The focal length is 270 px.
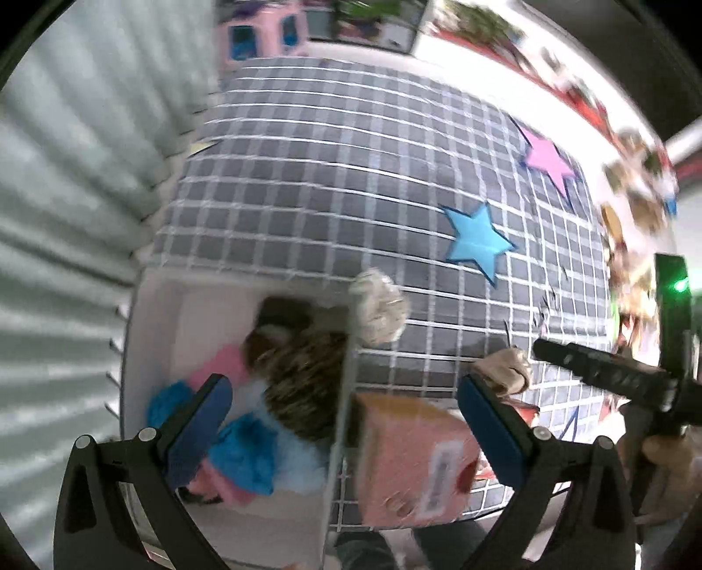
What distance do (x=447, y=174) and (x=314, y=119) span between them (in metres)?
0.218

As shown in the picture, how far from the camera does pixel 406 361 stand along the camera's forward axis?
303 mm

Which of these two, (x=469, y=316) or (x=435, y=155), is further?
(x=435, y=155)

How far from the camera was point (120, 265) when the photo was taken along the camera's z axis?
26.52 inches

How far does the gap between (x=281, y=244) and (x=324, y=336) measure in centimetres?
13.5

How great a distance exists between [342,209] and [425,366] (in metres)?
0.217

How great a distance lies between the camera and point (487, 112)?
15.04 inches

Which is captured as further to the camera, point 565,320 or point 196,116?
point 196,116

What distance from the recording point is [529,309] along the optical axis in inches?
13.11

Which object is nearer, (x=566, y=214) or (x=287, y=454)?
(x=287, y=454)

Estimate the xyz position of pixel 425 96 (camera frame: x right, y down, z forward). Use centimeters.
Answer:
(14.7, -36.7, 37.1)

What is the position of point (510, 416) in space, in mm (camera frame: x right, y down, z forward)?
(56, 40, 72)

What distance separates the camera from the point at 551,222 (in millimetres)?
365

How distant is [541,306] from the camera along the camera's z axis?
336 millimetres

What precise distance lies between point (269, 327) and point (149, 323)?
12.6 cm

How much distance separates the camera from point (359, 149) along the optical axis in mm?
340

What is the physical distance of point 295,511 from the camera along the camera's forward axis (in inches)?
9.90
